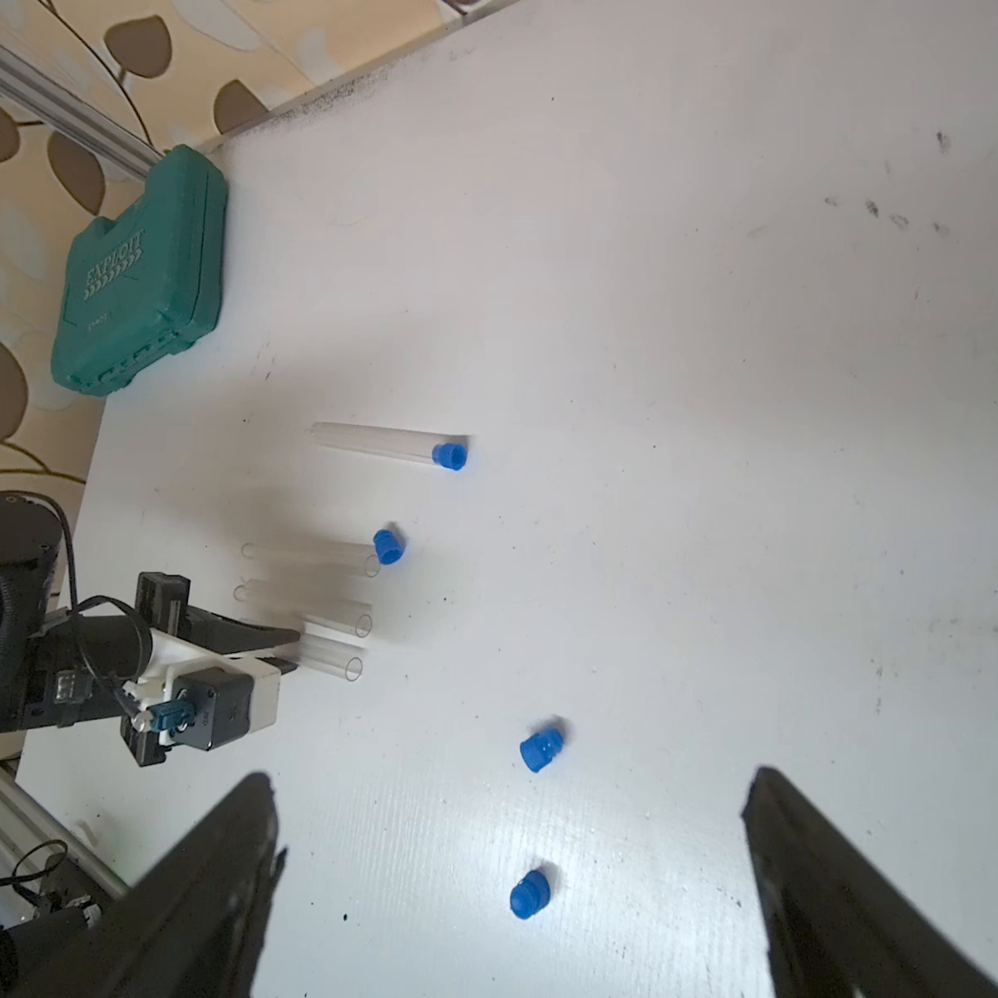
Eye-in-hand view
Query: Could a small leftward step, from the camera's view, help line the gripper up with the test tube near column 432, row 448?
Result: yes
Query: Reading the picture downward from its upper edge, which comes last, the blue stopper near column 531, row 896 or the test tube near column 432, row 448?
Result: the blue stopper
